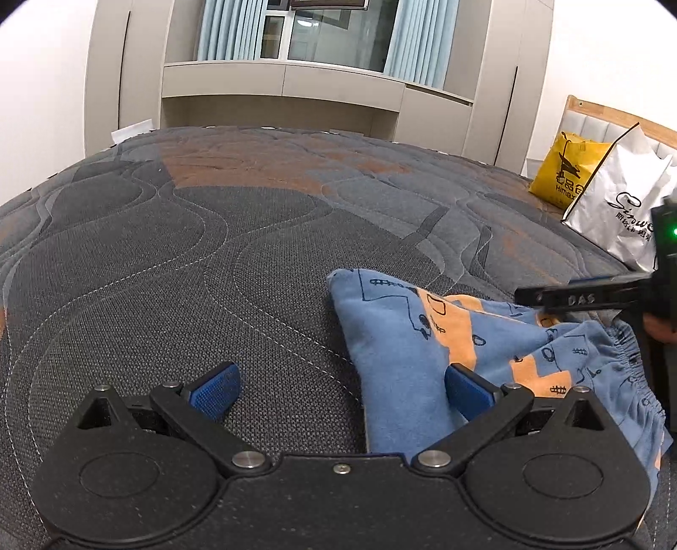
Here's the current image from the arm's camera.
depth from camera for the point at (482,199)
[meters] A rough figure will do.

about 0.65 m

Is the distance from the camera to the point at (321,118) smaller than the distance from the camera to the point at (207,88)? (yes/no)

no

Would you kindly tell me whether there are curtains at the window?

Yes, there are light blue curtains at the window.

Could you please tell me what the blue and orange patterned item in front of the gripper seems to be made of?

Soft fabric

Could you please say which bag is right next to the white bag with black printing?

The yellow bag

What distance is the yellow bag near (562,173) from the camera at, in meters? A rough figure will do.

about 0.74 m

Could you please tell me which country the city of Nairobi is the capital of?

Nairobi is the capital of Kenya.

